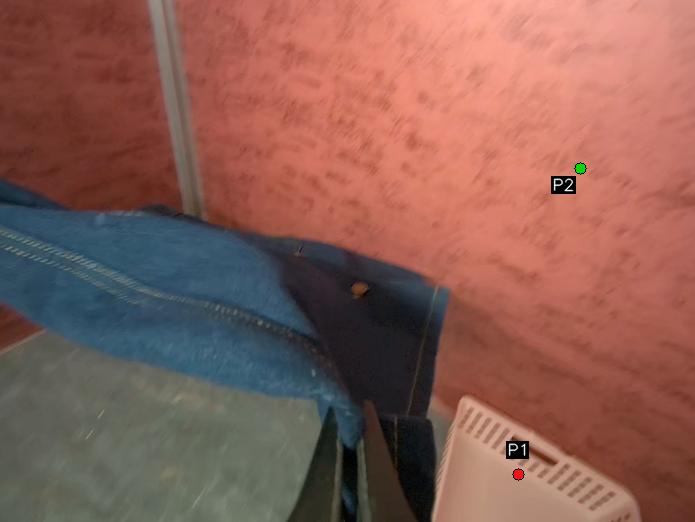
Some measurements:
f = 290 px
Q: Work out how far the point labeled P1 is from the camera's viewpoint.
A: 50.9 centimeters
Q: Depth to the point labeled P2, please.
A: 31.7 centimeters
